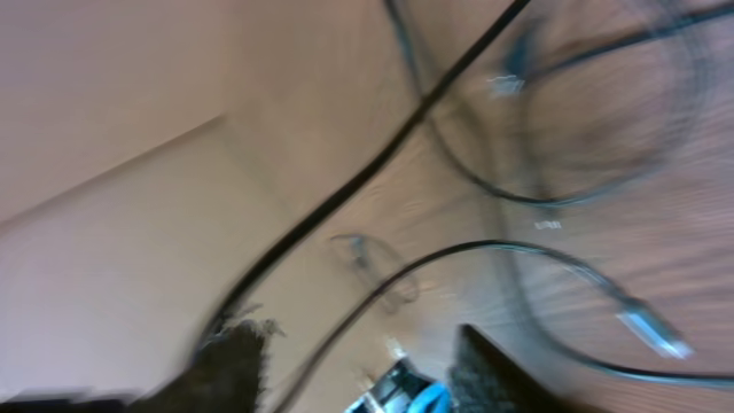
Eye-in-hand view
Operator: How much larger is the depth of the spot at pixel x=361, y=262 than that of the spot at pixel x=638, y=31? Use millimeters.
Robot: Roughly 548 mm farther from the camera.
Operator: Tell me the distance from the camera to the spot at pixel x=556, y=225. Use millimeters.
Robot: 284 mm from the camera.
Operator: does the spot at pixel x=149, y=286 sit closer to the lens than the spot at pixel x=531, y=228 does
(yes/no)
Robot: No
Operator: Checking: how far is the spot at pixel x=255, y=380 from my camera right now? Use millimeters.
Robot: About 84 mm.
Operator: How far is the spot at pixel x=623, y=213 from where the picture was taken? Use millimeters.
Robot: 235 mm, roughly.
